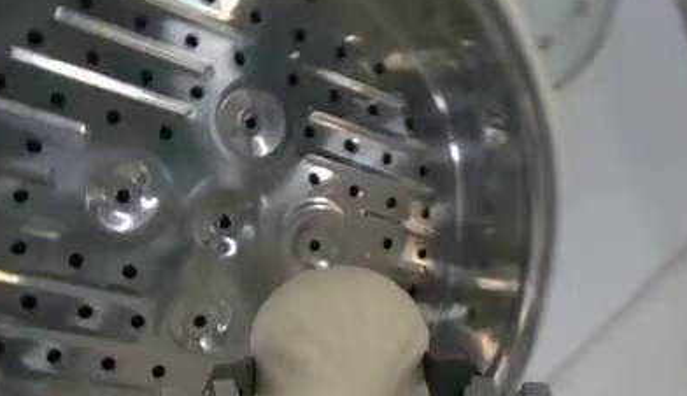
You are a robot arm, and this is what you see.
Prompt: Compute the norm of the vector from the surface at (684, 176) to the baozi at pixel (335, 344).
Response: 577 mm

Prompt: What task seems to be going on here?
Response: Moving a bun into or out of a steamer.

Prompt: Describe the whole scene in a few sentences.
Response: A gripper with dark jaws holds a smooth, pale, rounded item that looks like a bun. Behind it is a shiny round metal container whose base has many small holes, raised ridges and round dimples. A pale surface is visible on the right.

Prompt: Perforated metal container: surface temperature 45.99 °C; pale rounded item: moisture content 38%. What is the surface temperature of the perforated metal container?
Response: The surface temperature of the perforated metal container is 45.99 °C.

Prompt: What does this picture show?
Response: It shows a pale, rounded, bun-like item between gripper jaws, over a shiny metal container with a perforated base.

